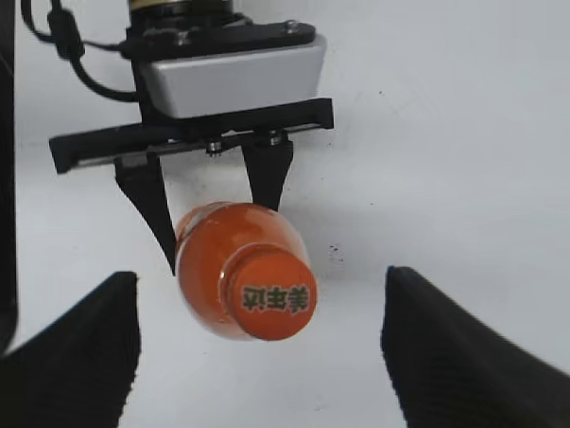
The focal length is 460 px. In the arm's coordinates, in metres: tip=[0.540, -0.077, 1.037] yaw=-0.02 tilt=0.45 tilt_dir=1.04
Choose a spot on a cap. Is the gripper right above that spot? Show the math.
Cap: at (269, 293)
Going straight down, the gripper lands at: (240, 283)
Offset right in the image ≈ 0.009 m
Offset up in the image ≈ -0.004 m
Image right, in the arm's axes = (cos(yaw), sin(yaw)) = (cos(-0.02), sin(-0.02)) = (1.000, -0.020)
Image up, in the arm's axes = (-sin(yaw), cos(yaw)) = (0.020, 1.000)
Move = offset right × image right + offset up × image up = 0.009 × (1.000, -0.020) + (-0.004) × (0.020, 1.000) = (0.009, -0.004) m
Goal = tip + move = (0.540, -0.077) + (0.009, -0.004) = (0.549, -0.081) m
Distance to move = √(0.009² + (-0.004)²) = 0.010 m
Lined up (within 0.02 m)? 0.010 < 0.02, so yes
